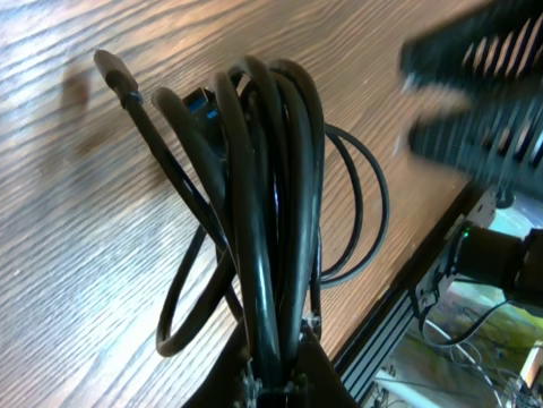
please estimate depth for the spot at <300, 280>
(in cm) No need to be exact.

8 centimeters

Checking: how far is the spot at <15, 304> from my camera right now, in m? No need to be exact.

0.18 meters

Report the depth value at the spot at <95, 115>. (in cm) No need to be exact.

18 centimeters

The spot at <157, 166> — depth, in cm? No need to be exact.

21 centimeters

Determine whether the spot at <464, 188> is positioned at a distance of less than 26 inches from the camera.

yes

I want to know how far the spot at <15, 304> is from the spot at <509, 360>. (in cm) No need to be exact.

160 centimeters

